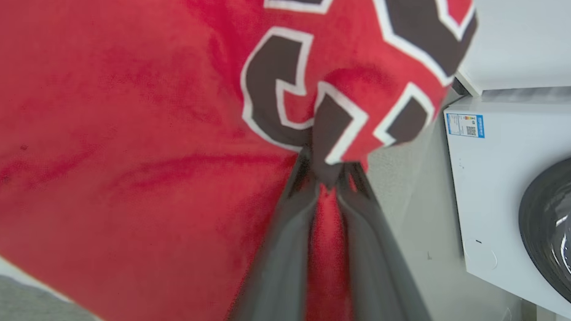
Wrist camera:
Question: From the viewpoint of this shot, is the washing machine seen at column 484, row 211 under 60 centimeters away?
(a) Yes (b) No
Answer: (b)

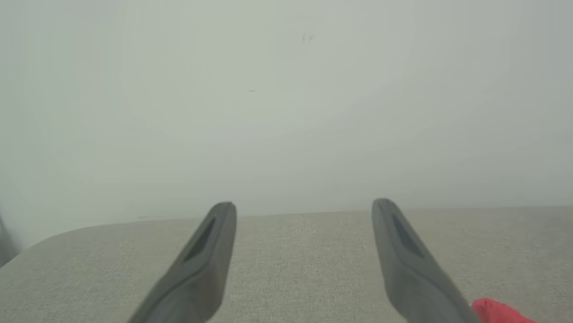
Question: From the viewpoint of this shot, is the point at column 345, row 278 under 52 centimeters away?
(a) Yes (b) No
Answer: (a)

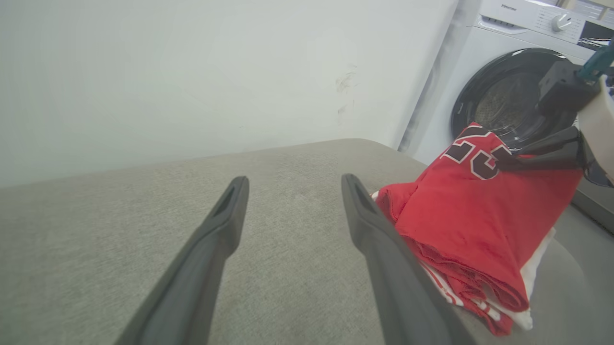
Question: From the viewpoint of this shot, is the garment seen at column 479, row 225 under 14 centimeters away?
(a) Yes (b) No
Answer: (b)

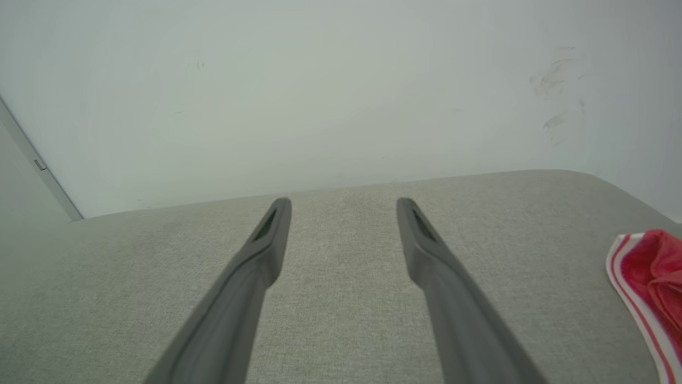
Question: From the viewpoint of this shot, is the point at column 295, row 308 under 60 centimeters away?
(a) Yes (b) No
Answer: (a)

